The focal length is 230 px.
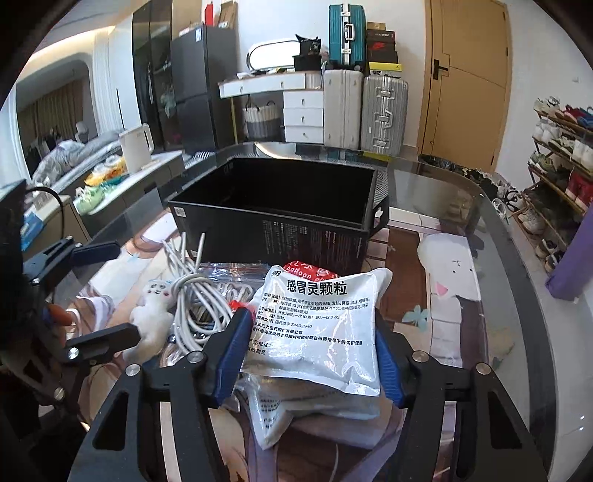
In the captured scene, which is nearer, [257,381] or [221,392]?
[221,392]

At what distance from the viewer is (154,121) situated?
196.0cm

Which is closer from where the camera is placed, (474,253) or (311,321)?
(311,321)

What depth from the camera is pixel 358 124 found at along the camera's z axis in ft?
5.12

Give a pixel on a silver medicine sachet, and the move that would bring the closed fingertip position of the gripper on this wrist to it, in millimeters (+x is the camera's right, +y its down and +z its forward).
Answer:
[319, 326], offset (5, -1, -18)

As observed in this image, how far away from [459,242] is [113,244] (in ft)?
1.29

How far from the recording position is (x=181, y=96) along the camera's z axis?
5.407ft

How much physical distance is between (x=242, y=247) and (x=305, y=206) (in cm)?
11.7

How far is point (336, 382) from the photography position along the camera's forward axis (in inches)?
3.66

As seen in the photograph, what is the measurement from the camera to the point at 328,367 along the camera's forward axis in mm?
97

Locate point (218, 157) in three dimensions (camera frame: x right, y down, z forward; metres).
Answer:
(-0.244, -0.271, 0.545)

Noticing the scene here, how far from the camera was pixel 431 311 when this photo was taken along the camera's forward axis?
0.581 feet

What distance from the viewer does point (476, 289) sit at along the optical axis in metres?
0.19

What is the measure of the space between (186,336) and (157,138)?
123.27 inches

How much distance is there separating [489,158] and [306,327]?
8.847 feet

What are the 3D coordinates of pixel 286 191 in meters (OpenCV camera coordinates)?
(-0.026, -0.078, 0.267)

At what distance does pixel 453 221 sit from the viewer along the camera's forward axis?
28.9 centimetres

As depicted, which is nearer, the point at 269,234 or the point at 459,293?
the point at 269,234
